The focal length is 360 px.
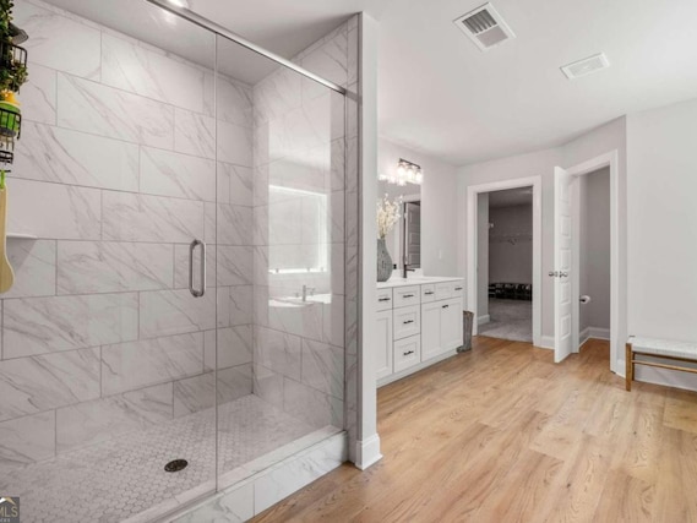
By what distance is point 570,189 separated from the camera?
4.26 metres

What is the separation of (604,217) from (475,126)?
9.02 ft

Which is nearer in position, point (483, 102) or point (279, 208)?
point (279, 208)

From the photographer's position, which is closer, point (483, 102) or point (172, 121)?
point (172, 121)

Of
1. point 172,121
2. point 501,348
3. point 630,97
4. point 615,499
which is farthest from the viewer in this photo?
point 501,348

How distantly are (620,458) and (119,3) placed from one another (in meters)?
3.64

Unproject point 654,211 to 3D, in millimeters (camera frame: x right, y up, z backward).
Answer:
(2776, 456, -3359)

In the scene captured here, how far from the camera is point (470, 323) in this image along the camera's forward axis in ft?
14.7

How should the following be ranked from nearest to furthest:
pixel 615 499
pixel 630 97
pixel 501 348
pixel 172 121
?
pixel 615 499
pixel 172 121
pixel 630 97
pixel 501 348

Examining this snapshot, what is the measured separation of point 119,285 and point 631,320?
4.28 metres

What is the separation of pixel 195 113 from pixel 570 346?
4641 millimetres

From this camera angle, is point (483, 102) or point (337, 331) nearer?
point (337, 331)

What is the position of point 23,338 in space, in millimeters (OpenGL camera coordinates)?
(-1606, -382, -1685)

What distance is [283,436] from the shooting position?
1981 mm

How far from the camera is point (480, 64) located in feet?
8.44

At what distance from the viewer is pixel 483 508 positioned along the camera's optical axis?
5.39 ft

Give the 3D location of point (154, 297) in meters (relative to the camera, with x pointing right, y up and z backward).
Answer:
(-1.16, -0.21, -2.08)

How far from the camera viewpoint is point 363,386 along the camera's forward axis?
1.99 m

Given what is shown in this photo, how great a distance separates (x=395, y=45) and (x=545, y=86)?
55.2 inches

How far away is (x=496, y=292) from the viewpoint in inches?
378

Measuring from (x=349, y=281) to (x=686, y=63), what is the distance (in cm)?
287

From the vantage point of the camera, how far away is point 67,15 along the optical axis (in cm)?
179

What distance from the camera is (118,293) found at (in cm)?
197
